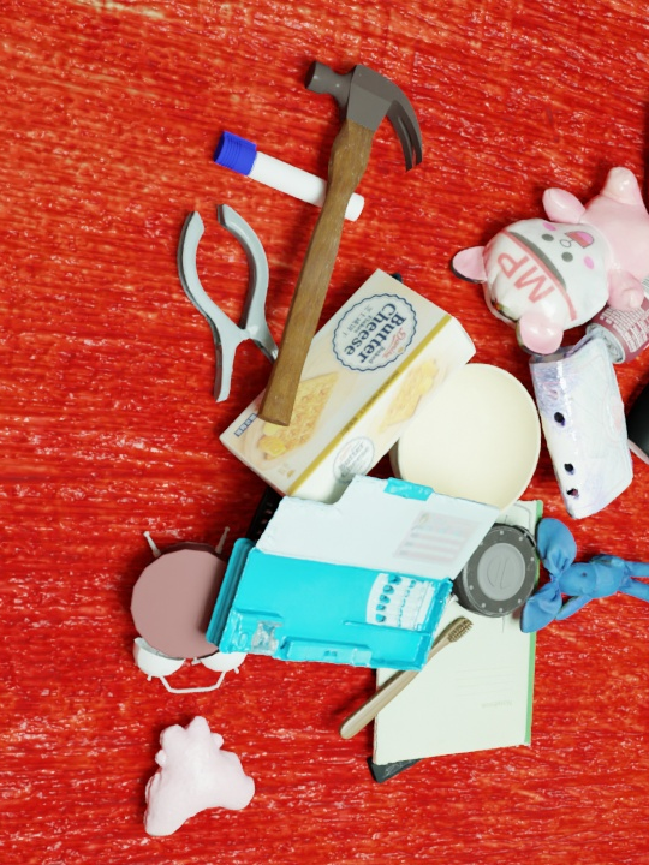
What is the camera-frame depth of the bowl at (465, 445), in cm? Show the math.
Edges: (410, 421), (535, 469)
Actual size across the line of sight ≈ 12.5 cm
Size in pixels = √((535 - 410)² + (469 - 421)²) = 134 px
Focal length ≈ 1100 px
Distance = focal length · actual size / size in pixels = 1100 · 12.5 / 134 = 102.6 cm
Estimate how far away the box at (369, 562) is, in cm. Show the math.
Edges: (206, 637), (496, 510)
Actual size across the line of sight ≈ 27.4 cm
Size in pixels = √((496 - 206)² + (637 - 510)²) = 317 px
Distance = focal length · actual size / size in pixels = 1100 · 27.4 / 317 = 95.1 cm
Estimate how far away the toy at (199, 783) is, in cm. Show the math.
Edges: (171, 725), (171, 834)
Actual size across the line of sight ≈ 9.5 cm
Size in pixels = 834 - 725 = 109 px
Distance = focal length · actual size / size in pixels = 1100 · 9.5 / 109 = 95.9 cm
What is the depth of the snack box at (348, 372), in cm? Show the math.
Edges: (435, 304), (266, 483)
Actual size across the line of sight ≈ 21.2 cm
Size in pixels = √((435 - 266)² + (483 - 304)²) = 246 px
Distance = focal length · actual size / size in pixels = 1100 · 21.2 / 246 = 94.8 cm
